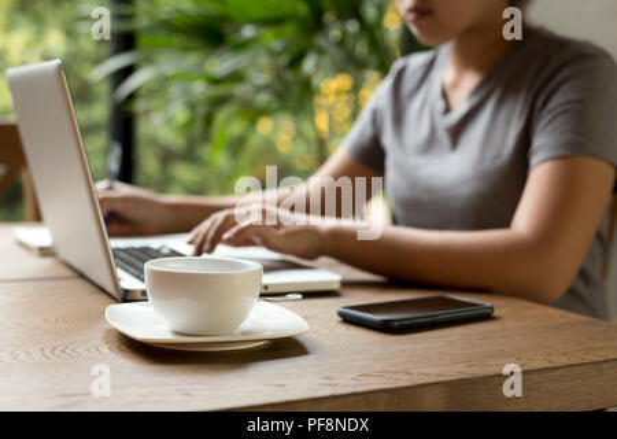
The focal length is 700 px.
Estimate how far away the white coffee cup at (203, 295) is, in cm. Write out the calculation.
Opposite edges: (146, 291), (260, 291)
Physical span across the view: about 9.3 cm
Apparent span = 260 - 146 = 114 px
Distance = focal length * physical span / apparent span = 700 * 9.3 / 114 = 57.1 cm
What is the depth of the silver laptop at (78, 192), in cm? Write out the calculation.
Opposite edges: (6, 70), (300, 293)
Physical span across the view: about 43.4 cm
Apparent span = sqrt((300 - 6)^2 + (293 - 70)^2) = 369 px
Distance = focal length * physical span / apparent span = 700 * 43.4 / 369 = 82.3 cm
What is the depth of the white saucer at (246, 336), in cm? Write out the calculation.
Opposite edges: (112, 327), (309, 325)
Physical span across the view: about 16.7 cm
Apparent span = sqrt((309 - 112)^2 + (327 - 325)^2) = 197 px
Distance = focal length * physical span / apparent span = 700 * 16.7 / 197 = 59.3 cm
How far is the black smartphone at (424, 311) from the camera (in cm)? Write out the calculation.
Opposite edges: (343, 321), (490, 305)
Physical span across the view: about 14.9 cm
Apparent span = sqrt((490 - 343)^2 + (321 - 305)^2) = 148 px
Distance = focal length * physical span / apparent span = 700 * 14.9 / 148 = 70.5 cm
